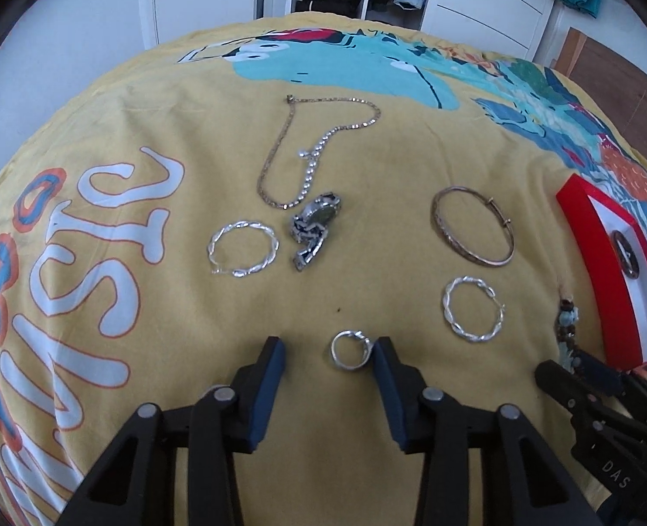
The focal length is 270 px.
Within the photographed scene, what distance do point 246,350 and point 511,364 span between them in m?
0.14

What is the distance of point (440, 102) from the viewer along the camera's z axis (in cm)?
26.9

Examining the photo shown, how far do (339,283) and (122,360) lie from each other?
114mm

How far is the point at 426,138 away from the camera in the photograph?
0.679 feet

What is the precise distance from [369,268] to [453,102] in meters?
0.30

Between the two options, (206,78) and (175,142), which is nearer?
(175,142)

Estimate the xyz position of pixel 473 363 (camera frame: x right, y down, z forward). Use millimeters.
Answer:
(75, 50, 112)

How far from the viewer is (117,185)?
0.15m

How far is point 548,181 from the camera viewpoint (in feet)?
0.69

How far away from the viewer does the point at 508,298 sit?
0.13 m

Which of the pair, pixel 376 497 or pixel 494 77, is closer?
pixel 376 497

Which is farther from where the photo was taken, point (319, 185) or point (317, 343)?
point (319, 185)

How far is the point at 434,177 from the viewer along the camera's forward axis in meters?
0.18

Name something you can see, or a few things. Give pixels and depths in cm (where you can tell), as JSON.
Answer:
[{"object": "small silver ring", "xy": [334, 355]}, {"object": "dark pendant", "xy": [316, 220], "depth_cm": 15.0}, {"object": "red box", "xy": [582, 224]}, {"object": "gold bangle", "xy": [501, 259]}]

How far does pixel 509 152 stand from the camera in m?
0.23

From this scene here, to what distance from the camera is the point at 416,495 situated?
7.6 centimetres

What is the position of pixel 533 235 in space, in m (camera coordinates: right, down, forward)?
(0.167, -0.024, 0.165)
